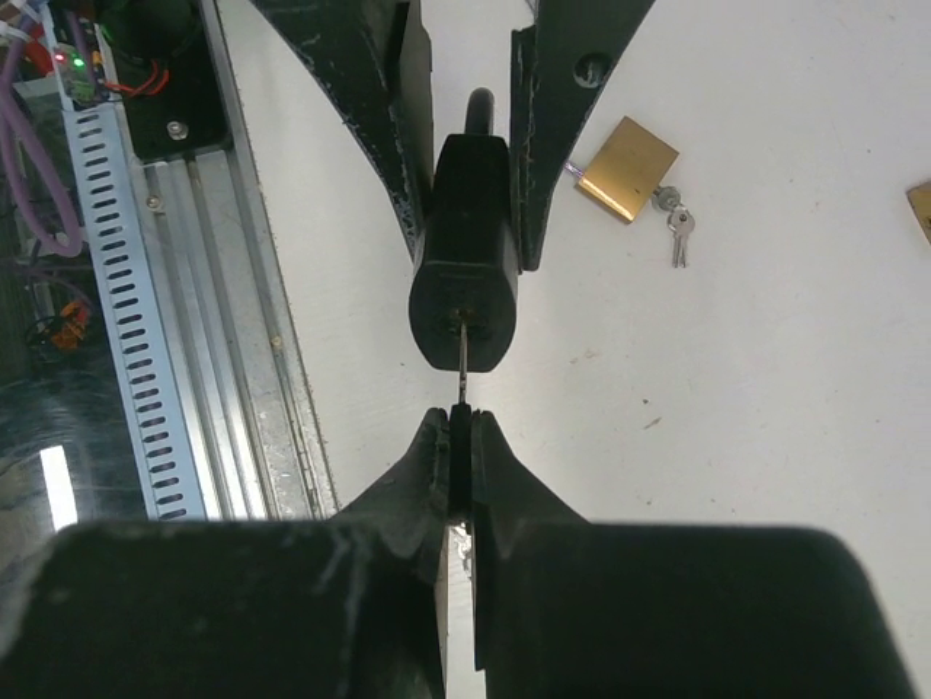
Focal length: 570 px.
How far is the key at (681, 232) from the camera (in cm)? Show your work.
Actual span ≈ 4.6 cm
Edge pixels: (681, 207), (681, 267)
Span in pixels = 267 - 207 = 60 px
Depth = focal length × actual span / span in pixels = 570 × 4.6 / 60 = 43.7 cm
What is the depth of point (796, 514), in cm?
41.2
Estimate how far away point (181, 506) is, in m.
0.392
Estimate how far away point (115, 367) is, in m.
0.399
